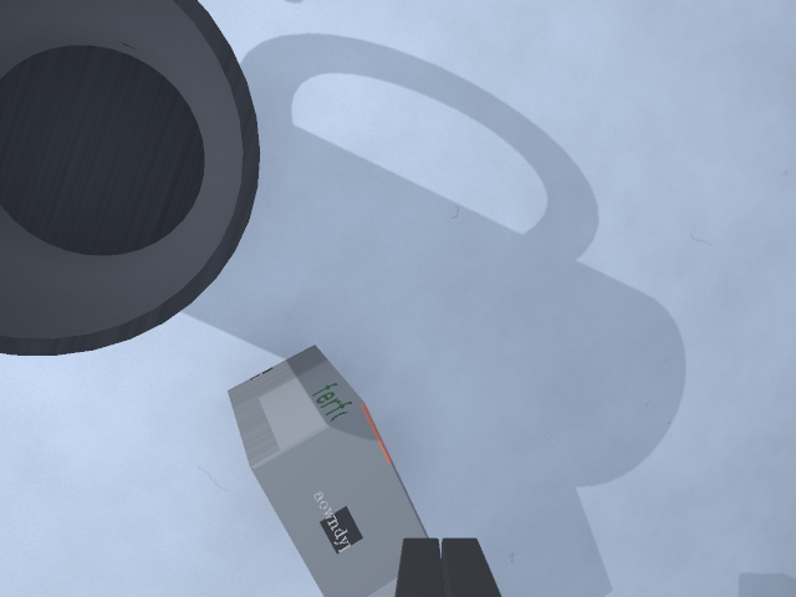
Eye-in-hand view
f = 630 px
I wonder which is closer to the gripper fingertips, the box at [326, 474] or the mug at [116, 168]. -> The box.
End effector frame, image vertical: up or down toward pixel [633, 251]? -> Up.
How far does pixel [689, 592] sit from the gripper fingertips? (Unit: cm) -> 26.9 centimetres.
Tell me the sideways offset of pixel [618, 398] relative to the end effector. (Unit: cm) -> Right: 9.5 centimetres.
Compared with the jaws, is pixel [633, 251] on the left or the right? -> Right.
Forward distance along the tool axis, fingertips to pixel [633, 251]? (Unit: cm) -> 15.7 centimetres.
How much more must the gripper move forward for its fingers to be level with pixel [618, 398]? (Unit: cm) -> 16.1 centimetres.
